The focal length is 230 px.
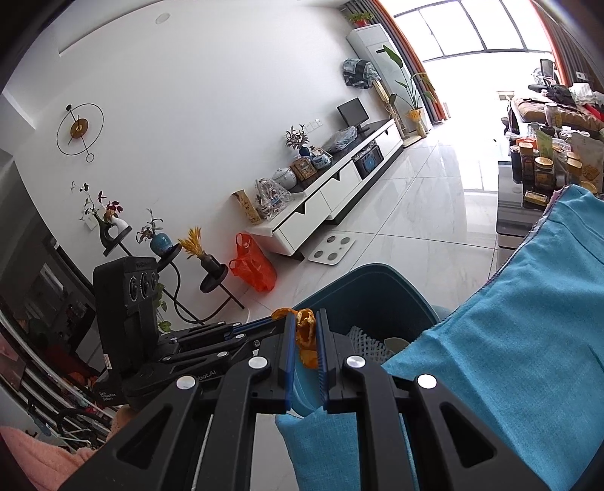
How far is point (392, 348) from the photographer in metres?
0.349

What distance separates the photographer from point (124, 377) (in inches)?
4.25

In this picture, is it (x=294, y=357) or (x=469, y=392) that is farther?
(x=469, y=392)

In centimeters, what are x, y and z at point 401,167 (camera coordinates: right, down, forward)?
(99.9, -96.0, 207.3)

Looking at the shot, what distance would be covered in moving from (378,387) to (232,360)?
0.335 ft

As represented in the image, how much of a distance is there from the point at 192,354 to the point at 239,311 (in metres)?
1.584

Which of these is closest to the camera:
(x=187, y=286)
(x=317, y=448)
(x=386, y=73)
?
(x=317, y=448)

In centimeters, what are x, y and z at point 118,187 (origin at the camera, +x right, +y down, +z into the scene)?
(-125.8, -50.6, 114.3)

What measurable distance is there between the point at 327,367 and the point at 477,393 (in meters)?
0.124

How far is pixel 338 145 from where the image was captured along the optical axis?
1.967 m

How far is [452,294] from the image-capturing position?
0.900 meters

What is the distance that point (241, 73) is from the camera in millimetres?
1459

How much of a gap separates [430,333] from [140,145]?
6.010 feet

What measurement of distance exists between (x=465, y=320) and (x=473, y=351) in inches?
1.17

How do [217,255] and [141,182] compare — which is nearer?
[141,182]

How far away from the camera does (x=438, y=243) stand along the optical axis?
3.807 feet

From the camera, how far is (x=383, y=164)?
209.3 cm

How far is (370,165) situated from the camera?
1.971 m

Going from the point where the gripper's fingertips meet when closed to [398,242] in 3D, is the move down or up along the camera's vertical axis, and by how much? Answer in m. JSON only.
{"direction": "up", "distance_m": 0.155}

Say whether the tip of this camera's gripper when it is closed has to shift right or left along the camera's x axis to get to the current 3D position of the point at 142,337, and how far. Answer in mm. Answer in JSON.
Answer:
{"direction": "left", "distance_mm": 114}

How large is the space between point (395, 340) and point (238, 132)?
1807 millimetres

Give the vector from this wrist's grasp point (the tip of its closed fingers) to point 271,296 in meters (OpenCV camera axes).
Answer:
(-0.224, 0.205, 1.464)

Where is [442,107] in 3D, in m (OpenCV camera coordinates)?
(2.015, -2.234, 2.353)

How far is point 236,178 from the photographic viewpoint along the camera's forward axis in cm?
164.3

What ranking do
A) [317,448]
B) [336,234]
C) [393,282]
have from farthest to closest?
[336,234] → [393,282] → [317,448]

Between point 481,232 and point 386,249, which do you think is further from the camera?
point 386,249

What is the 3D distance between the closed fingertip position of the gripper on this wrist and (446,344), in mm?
113
